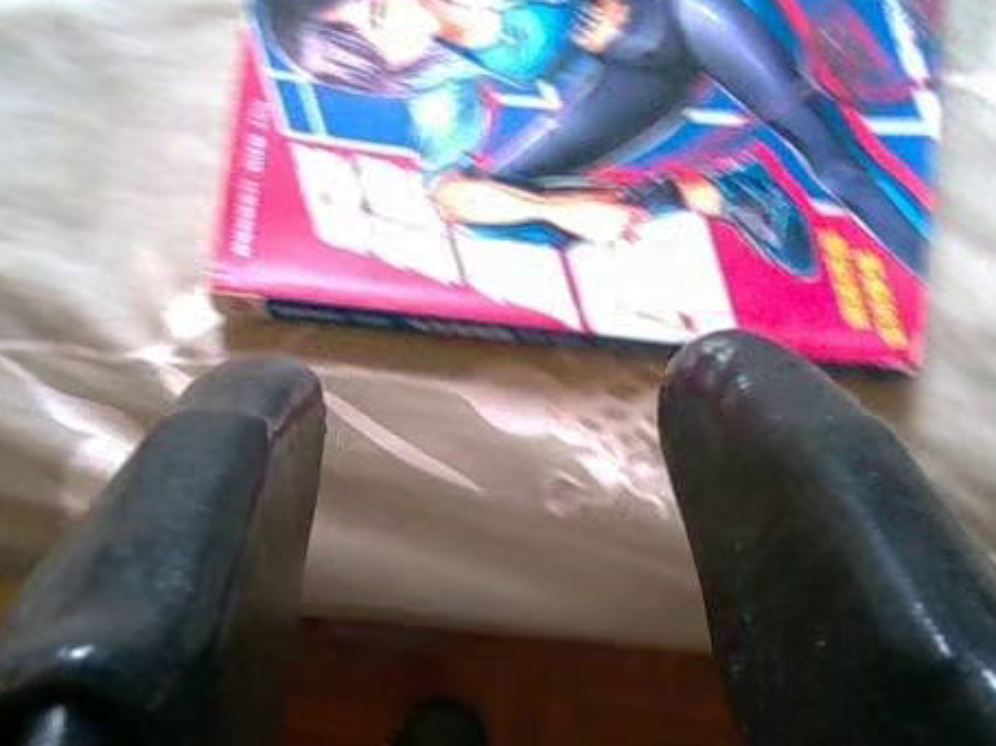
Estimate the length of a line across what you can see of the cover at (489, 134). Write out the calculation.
Physical size ≈ 21.0 cm
Edge pixels: (237, 116), (931, 166)
Size in the image = √((931 - 237)² + (166 - 116)²) = 696 px
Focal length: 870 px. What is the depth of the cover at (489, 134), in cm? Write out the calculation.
Depth = focal length × physical size / size in the image = 870 × 21.0 / 696 = 26.2 cm
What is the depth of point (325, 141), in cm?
26.3
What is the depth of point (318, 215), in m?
0.261
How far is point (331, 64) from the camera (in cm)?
26.5
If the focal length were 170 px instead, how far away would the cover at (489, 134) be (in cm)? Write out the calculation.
Depth = focal length × physical size / size in the image = 170 × 21.0 / 696 = 5.1 cm
